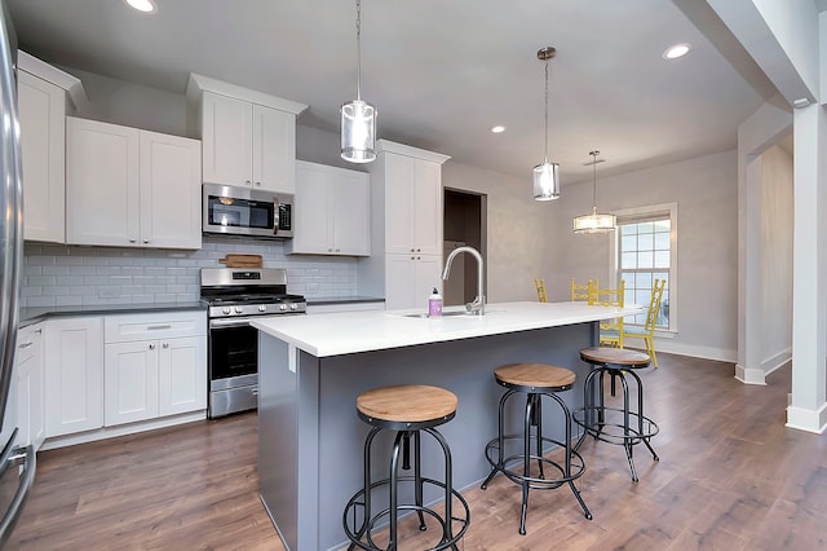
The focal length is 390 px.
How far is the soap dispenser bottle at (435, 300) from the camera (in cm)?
217.4
